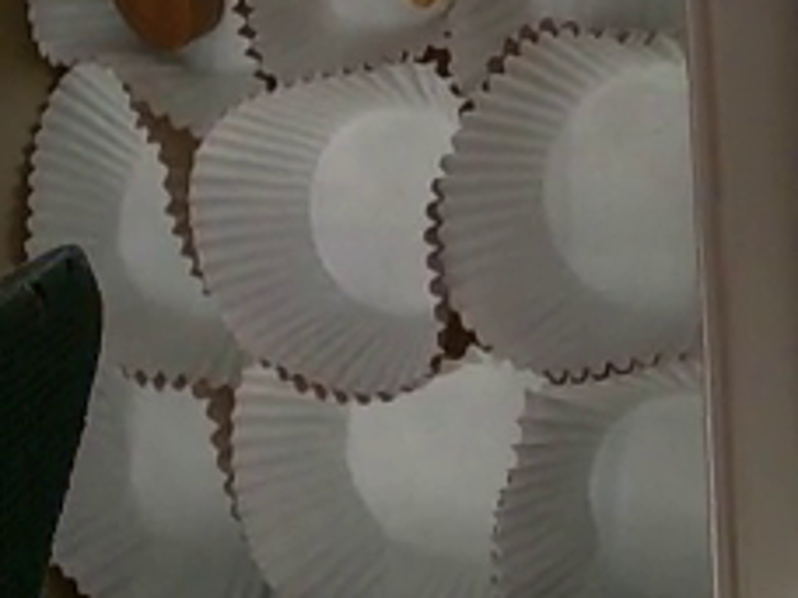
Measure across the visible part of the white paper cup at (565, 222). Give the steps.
Real span ≈ 6.9 cm
Opposite edges: (556, 33), (574, 375)
Span in pixels = √((574 - 556)² + (375 - 33)²) = 342 px
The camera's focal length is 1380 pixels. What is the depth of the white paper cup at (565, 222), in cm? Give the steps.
Distance = focal length × real span / span in pixels = 1380 × 6.9 / 342 = 27.8 cm
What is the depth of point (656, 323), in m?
0.283
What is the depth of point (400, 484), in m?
0.322
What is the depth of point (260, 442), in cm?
31.3
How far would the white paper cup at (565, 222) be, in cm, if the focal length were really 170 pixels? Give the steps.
Distance = focal length × real span / span in pixels = 170 × 6.9 / 342 = 3.4 cm
